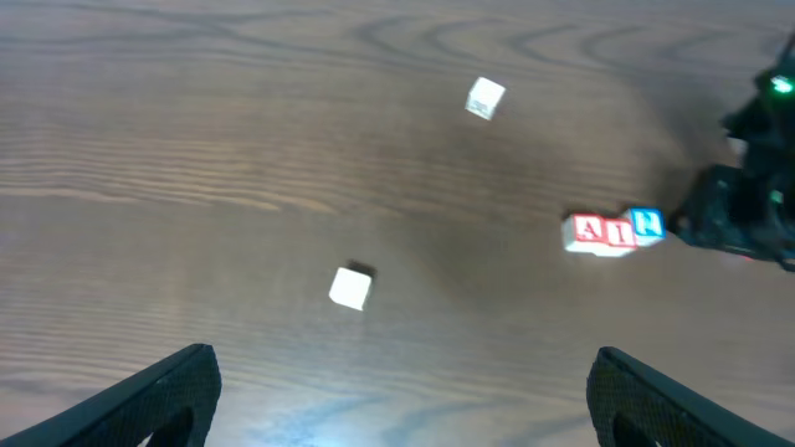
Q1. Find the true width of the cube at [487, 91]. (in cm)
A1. 3.5 cm

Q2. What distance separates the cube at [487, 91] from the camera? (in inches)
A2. 18.0 in

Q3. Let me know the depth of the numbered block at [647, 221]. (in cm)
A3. 40.3 cm

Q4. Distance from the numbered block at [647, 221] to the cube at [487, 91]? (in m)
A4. 0.218 m

